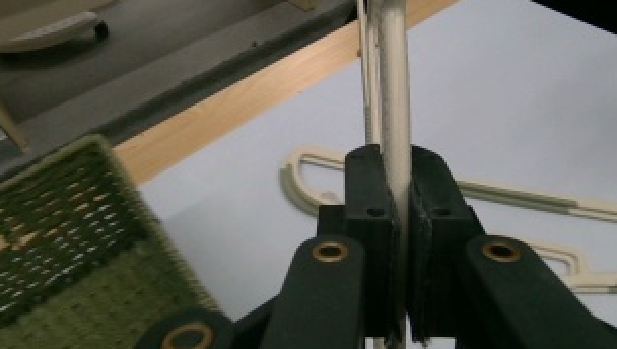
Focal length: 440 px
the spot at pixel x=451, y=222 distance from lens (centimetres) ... 7.6
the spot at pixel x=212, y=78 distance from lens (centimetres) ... 156.5
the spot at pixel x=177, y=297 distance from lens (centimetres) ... 37.2
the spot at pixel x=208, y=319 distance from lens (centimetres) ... 6.2
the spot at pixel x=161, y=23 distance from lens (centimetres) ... 182.9
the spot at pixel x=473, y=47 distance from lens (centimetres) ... 57.1
